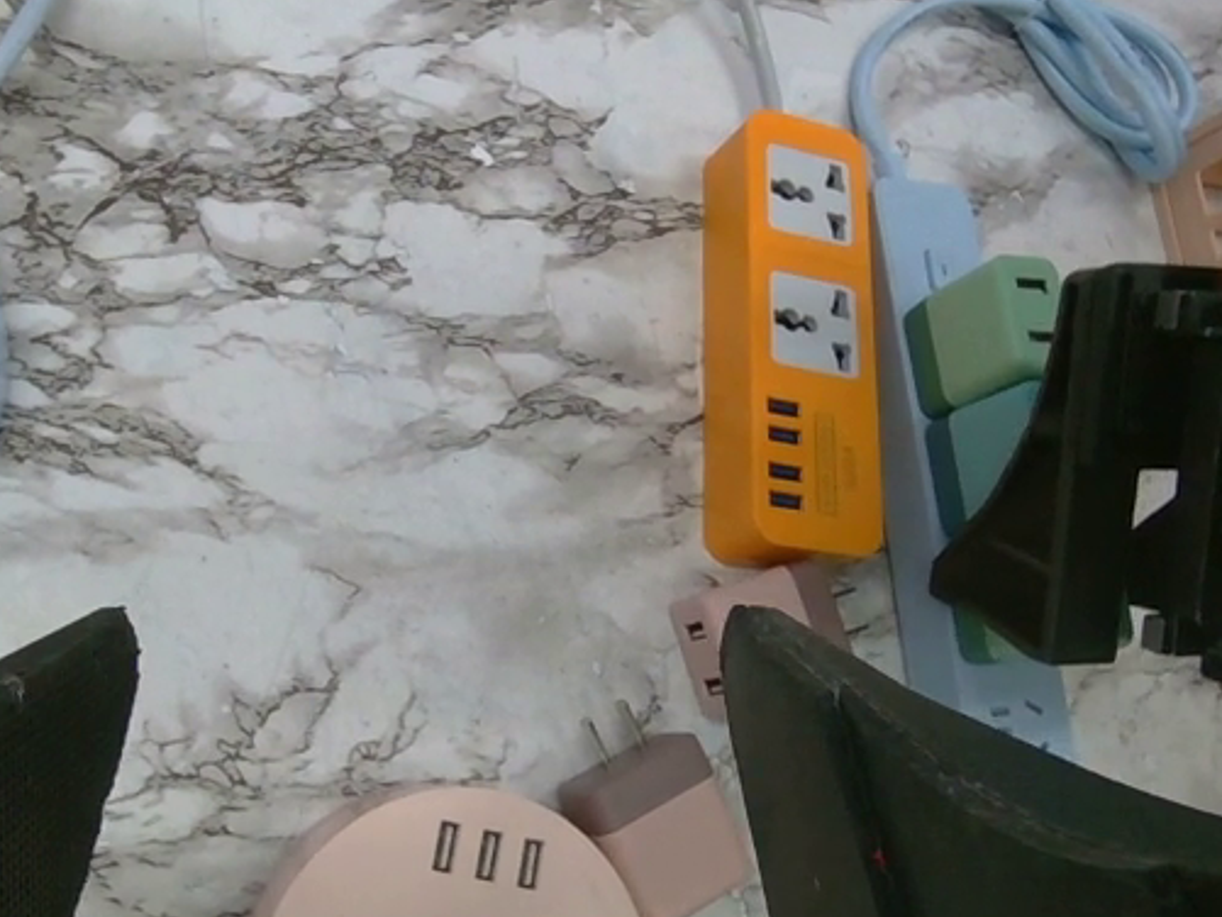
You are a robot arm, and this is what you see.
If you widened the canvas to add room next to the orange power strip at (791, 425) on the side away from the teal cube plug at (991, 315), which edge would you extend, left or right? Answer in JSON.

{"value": "left"}

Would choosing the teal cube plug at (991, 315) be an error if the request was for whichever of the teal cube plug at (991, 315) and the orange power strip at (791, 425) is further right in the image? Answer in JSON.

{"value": "no"}

